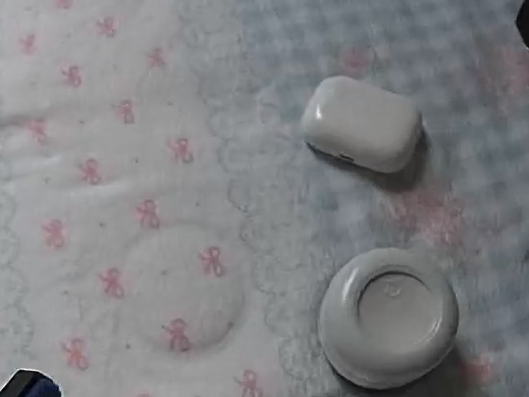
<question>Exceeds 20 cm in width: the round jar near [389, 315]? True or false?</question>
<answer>false</answer>
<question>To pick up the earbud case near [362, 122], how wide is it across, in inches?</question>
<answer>approximately 2.3 in</answer>
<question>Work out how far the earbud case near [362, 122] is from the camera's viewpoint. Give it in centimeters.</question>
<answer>approximately 29.2 cm</answer>
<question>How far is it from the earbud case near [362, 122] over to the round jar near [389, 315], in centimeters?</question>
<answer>approximately 10.0 cm</answer>
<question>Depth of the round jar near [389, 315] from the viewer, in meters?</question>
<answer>approximately 0.244 m</answer>
